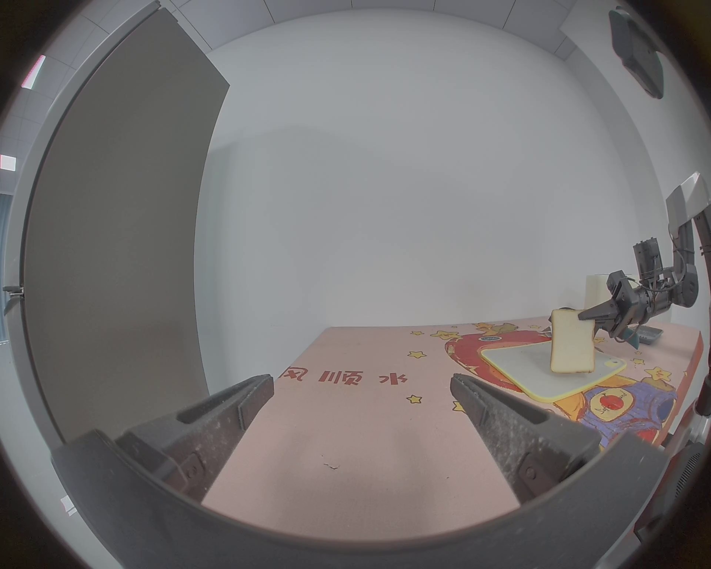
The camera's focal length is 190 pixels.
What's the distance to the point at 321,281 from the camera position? 61.9 cm
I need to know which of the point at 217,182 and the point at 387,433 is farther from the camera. The point at 217,182
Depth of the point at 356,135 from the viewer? 59.7 cm
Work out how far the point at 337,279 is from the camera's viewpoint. 61.5 cm
